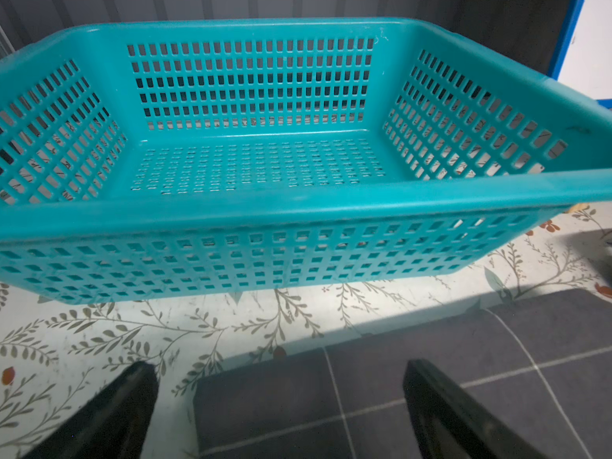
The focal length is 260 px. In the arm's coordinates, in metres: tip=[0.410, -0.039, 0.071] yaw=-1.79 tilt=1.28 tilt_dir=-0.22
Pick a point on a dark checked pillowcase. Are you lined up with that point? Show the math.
Dark checked pillowcase: at (512, 355)
Where the gripper would land if it went straight down: (279, 406)
Error right in the image ≈ 0.120 m
Error up in the image ≈ 0.019 m
Image right, in the arm's axes = (cos(yaw), sin(yaw)) = (cos(-1.79), sin(-1.79)) = (-0.217, -0.976)
Image up, in the arm's axes = (-sin(yaw), cos(yaw)) = (0.976, -0.217)
Move = error right · image right + error up · image up = 0.120 · (-0.217, -0.976) + 0.019 · (0.976, -0.217) = (-0.007, -0.121) m
New position = tip + move = (0.410, -0.039) + (-0.007, -0.121) = (0.403, -0.160) m
Length of the move = √((-0.007)² + (-0.121)²) = 0.121 m
Lined up (within 0.02 m)? 0.121 ≥ 0.02, so no
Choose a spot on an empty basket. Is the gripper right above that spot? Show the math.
Empty basket: at (268, 216)
Where the gripper would land if it went straight down: (279, 406)
Error right in the image ≈ -0.001 m
Error up in the image ≈ 0.027 m
Image right, in the arm's axes = (cos(yaw), sin(yaw)) = (cos(-1.79), sin(-1.79)) = (-0.217, -0.976)
Image up, in the arm's axes = (-sin(yaw), cos(yaw)) = (0.976, -0.217)
Move = error right · image right + error up · image up = -0.001 · (-0.217, -0.976) + 0.027 · (0.976, -0.217) = (0.027, -0.005) m
New position = tip + move = (0.410, -0.039) + (0.027, -0.005) = (0.437, -0.044) m
Length of the move = √(0.027² + (-0.005)²) = 0.027 m
Lined up (within 0.02 m)? 0.027 ≥ 0.02, so no
